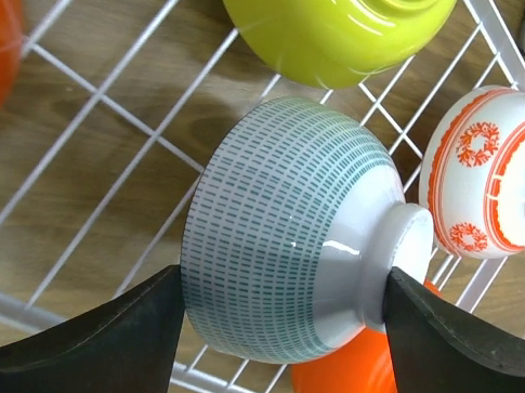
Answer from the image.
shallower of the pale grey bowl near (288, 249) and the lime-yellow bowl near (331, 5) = pale grey bowl
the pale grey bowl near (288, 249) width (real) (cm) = 7.4
